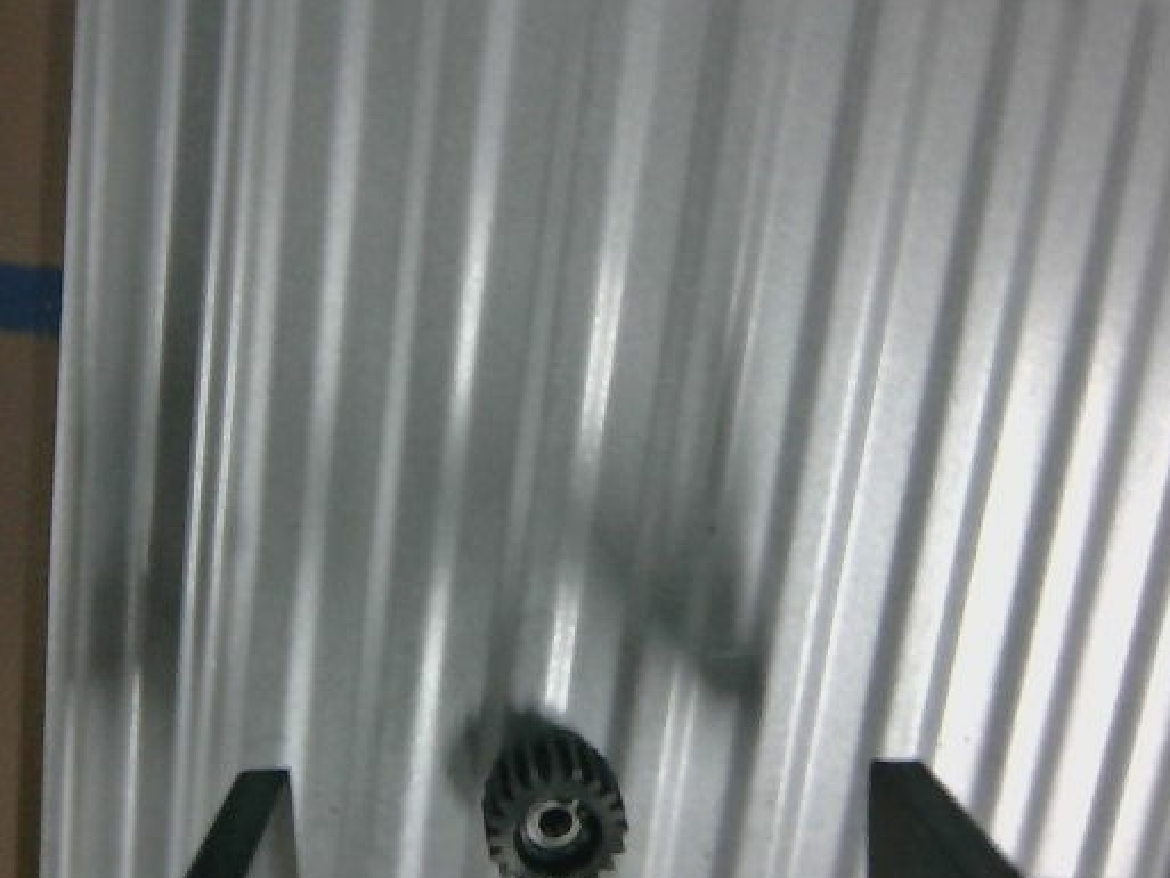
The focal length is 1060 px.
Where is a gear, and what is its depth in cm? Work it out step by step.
Pixel: (555, 826)
Opposite edges: (487, 835), (619, 791)
Span in the image = √((619 − 487)² + (835 − 791)²) = 139 px
Physical span ≈ 2.1 cm
Depth = focal length × physical span / span in the image = 1060 × 2.1 / 139 = 16.0 cm
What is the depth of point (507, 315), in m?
0.16
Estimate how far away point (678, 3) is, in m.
0.15
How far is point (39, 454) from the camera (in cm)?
16.0
